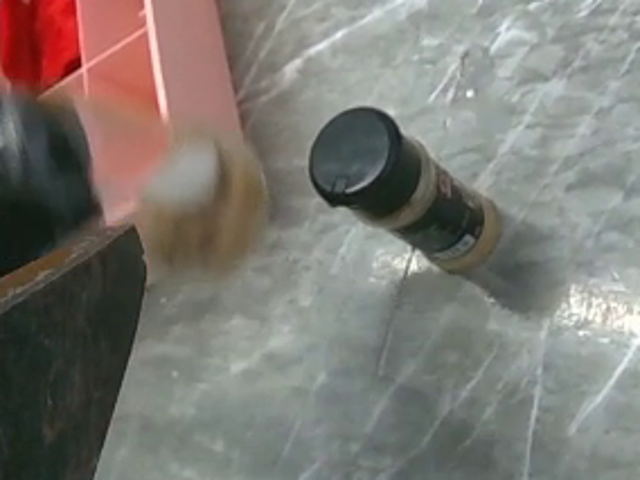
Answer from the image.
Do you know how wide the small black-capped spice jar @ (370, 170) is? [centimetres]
The small black-capped spice jar @ (370, 170): about 3 cm.
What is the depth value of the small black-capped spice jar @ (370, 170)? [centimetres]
33 cm or so.
